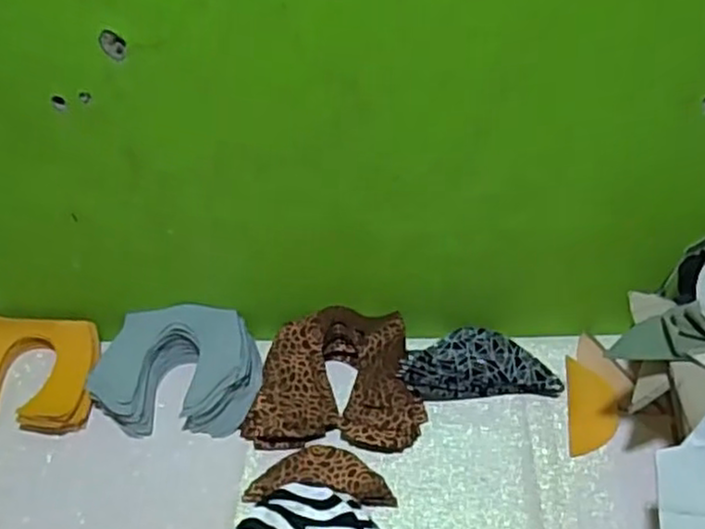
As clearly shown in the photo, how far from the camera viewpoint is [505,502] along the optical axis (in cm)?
61.4

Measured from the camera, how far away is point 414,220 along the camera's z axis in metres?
0.633

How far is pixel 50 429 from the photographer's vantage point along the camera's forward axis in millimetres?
679

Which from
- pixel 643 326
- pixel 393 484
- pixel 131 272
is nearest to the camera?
pixel 643 326

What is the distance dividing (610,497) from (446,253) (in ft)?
0.821

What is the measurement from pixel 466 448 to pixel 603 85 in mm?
331

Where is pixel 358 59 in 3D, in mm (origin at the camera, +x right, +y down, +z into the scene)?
(4, -153, 538)

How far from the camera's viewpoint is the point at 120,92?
0.569m

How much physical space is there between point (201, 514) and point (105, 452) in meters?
0.123

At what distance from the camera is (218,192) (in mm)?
630

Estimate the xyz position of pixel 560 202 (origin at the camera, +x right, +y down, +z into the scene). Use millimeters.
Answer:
(178, -53, 619)

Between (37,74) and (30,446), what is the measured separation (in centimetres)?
35.5

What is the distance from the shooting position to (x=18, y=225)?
67.4cm

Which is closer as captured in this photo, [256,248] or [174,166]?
[174,166]

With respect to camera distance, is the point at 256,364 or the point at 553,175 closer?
the point at 553,175

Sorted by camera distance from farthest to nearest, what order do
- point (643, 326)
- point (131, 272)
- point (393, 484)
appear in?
point (131, 272) > point (393, 484) > point (643, 326)

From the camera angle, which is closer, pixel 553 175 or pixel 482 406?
pixel 553 175

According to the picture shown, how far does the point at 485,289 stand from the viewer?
70.9 cm

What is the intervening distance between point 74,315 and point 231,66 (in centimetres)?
36.6

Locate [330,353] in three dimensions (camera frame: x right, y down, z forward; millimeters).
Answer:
(-22, 90, 726)

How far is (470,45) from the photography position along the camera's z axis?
0.542 metres

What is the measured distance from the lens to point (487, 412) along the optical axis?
679 mm

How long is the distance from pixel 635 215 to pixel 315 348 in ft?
1.055
